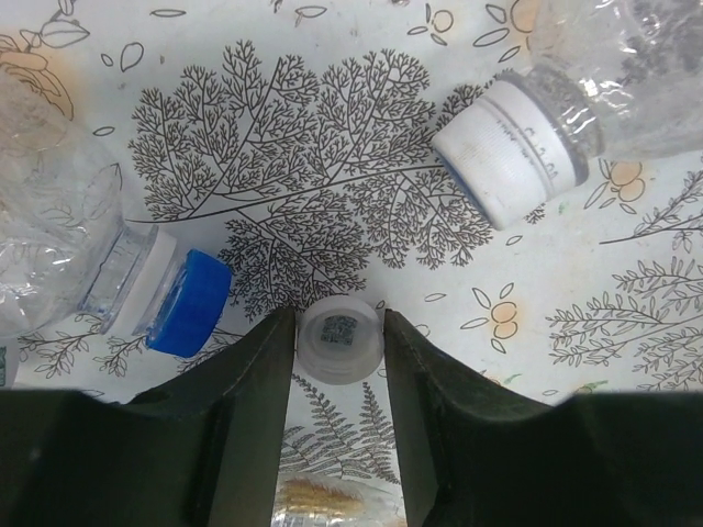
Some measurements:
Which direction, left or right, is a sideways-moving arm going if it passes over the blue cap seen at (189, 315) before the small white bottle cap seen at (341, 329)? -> Right.
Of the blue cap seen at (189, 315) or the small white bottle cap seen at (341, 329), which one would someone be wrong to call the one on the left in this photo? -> The small white bottle cap.
